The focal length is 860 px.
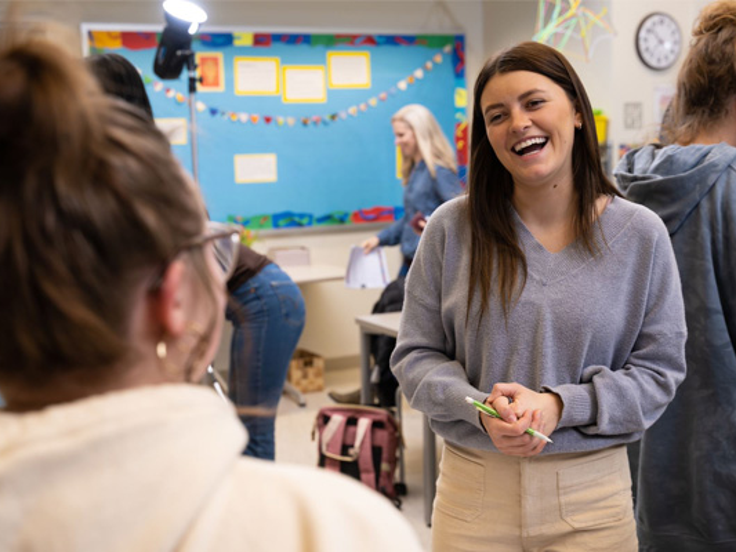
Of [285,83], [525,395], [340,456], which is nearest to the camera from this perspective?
[525,395]

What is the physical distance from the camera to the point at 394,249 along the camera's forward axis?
5.89 m

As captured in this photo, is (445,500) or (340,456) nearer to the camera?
(445,500)

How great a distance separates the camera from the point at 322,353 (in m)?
5.76

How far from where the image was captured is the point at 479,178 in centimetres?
157

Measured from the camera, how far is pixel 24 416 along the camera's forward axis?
2.03 ft

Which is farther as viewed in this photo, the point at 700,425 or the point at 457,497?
the point at 700,425

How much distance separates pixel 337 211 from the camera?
5617 millimetres

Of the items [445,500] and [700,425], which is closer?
[445,500]

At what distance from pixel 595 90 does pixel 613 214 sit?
3.65 m

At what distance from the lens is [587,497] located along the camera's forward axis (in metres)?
1.42

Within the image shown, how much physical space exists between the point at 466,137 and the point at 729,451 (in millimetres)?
4175

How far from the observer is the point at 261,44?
5.32 meters

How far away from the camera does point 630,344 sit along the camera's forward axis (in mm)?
1478

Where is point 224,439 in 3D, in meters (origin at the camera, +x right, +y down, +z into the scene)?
(-0.11, 0.12, 0.64)

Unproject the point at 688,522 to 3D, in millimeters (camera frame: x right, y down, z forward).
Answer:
(715, 550, 1899)

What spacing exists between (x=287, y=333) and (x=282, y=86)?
11.5 feet

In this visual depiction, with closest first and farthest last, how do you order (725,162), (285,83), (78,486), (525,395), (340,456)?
1. (78,486)
2. (525,395)
3. (725,162)
4. (340,456)
5. (285,83)

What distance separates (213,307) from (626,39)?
453cm

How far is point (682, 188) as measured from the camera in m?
1.80

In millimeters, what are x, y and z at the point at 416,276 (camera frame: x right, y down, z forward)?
(89, 1, 1568)

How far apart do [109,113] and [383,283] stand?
3695 mm

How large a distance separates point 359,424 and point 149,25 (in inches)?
117
